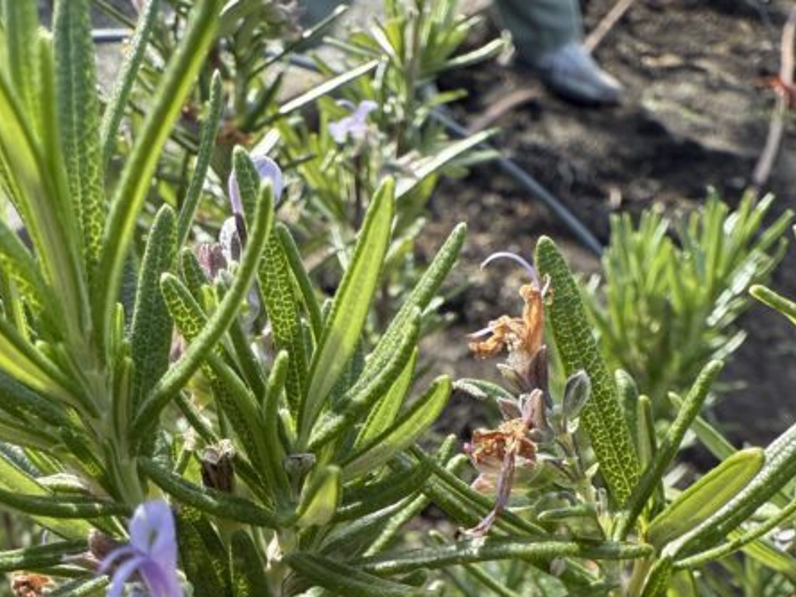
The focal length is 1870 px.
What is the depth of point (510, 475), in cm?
18.1
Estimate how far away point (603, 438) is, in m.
0.185
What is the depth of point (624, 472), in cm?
18.6
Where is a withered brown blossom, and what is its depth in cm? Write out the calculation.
Pixel: (506, 454)
Edges: (470, 533), (535, 389)
Apparent size = sqrt((535 - 470)**2 + (533 - 389)**2) = 158 px
Actual size ~ 1.5 cm
Depth = focal length * actual size / apparent size = 1870 * 1.5 / 158 = 17.8 cm
